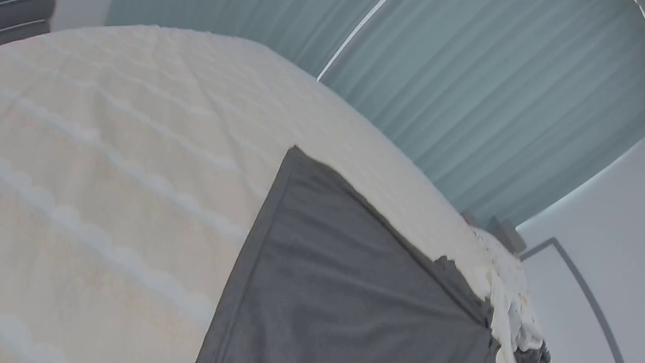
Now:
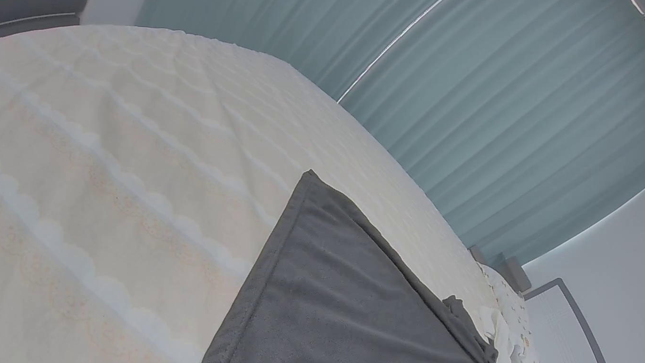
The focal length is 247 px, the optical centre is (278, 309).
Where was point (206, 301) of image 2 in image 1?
[211, 262]
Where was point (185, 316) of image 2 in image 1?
[195, 275]
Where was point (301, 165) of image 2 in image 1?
[285, 142]
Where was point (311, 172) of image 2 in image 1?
[295, 147]
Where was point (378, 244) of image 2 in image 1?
[365, 209]
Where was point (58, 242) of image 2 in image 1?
[77, 222]
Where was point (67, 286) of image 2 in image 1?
[90, 257]
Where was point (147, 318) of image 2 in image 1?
[162, 278]
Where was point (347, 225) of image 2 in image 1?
[334, 193]
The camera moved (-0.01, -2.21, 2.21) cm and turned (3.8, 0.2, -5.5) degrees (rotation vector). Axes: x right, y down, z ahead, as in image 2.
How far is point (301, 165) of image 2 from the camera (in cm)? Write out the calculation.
Match in image 1: (285, 142)
Lens distortion: too large to triangulate
Depth by eye ~ 32.5 cm
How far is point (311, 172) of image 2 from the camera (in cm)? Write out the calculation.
Match in image 1: (295, 147)
Lens distortion: too large to triangulate
Depth by eye ~ 32.3 cm
